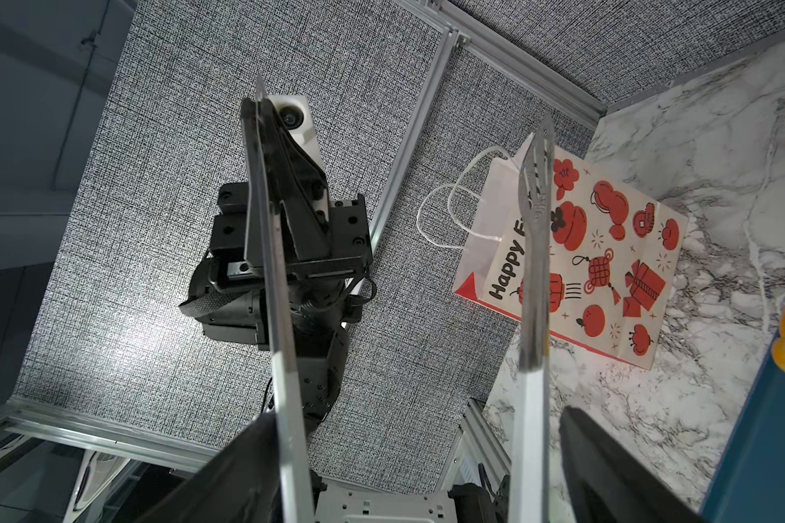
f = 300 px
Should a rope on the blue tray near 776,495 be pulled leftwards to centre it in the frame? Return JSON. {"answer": "yes"}
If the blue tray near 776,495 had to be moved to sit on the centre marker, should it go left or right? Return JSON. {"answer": "left"}
